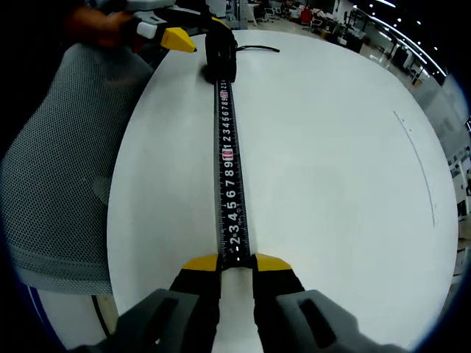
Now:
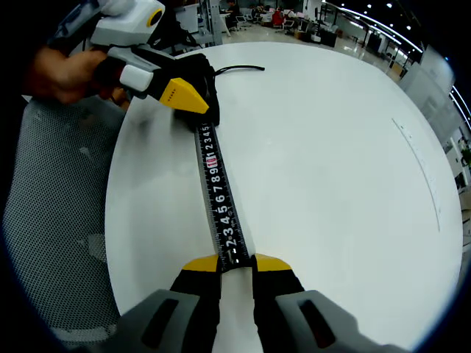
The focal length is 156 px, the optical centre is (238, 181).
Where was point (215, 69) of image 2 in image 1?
[238, 45]
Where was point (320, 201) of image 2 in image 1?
[311, 142]
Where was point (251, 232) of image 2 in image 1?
[248, 152]
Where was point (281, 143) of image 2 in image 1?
[283, 99]
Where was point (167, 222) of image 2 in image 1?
[179, 140]
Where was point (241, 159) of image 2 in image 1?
[249, 104]
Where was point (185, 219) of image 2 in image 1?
[195, 138]
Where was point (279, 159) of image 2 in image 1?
[279, 108]
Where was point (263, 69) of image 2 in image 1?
[279, 51]
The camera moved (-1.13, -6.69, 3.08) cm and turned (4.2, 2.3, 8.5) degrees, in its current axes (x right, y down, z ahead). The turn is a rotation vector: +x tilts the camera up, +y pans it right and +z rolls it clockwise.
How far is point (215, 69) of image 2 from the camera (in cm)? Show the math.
Same point in image 1: (238, 45)
Lens distortion: too large to triangulate
Depth ~ 27.4 cm
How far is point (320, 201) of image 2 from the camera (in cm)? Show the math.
Same point in image 1: (311, 142)
Lens distortion: too large to triangulate
Depth ~ 14.6 cm
